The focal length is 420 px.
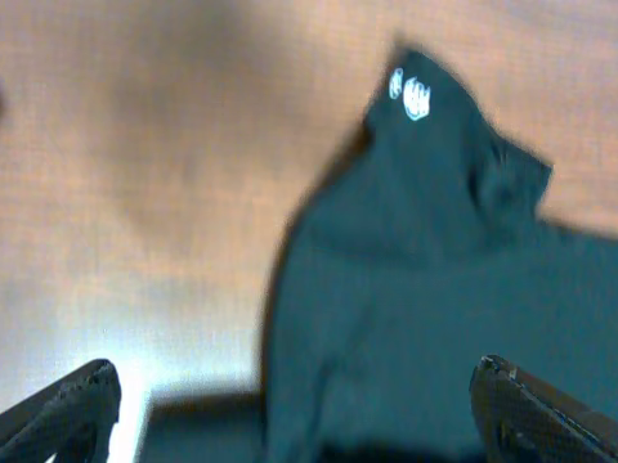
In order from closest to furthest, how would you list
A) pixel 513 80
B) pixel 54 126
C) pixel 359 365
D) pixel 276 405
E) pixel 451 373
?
pixel 54 126 < pixel 276 405 < pixel 359 365 < pixel 451 373 < pixel 513 80

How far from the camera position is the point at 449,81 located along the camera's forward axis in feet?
0.918

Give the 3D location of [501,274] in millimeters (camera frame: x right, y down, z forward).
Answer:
(141, 32, 310)

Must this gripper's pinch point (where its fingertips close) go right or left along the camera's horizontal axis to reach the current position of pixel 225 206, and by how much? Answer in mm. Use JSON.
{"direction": "left", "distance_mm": 46}

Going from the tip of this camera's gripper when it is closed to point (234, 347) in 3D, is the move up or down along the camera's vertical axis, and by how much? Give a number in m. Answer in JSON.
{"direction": "down", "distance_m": 0.036}

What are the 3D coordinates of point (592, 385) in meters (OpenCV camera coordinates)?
(0.224, 0.122, 0.335)

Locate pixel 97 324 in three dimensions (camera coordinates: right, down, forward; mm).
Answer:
(-117, 51, 225)

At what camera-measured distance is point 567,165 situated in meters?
0.335

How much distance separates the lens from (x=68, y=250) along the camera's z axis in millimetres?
222

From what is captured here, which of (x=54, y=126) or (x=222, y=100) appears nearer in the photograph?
(x=54, y=126)

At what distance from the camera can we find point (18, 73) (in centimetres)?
21.8

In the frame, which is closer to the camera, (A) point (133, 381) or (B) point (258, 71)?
(A) point (133, 381)

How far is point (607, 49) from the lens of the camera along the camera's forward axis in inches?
13.93

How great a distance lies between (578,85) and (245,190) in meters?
0.288

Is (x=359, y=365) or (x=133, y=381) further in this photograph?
(x=359, y=365)

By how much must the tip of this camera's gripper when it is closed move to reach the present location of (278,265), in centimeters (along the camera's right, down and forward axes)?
(-1.5, -1.3, 16.3)

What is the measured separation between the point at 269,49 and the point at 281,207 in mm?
100

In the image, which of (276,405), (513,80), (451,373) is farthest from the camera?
(513,80)

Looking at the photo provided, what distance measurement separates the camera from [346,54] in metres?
0.279

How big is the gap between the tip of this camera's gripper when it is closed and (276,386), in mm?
168

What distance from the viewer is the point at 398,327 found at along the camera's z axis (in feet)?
0.929

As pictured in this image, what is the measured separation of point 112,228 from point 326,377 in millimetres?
157

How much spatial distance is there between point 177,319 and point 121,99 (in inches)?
5.11

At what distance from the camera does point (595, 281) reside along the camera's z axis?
339 millimetres

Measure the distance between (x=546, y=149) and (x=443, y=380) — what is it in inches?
7.63

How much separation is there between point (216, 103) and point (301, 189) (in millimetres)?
74

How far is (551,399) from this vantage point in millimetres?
75
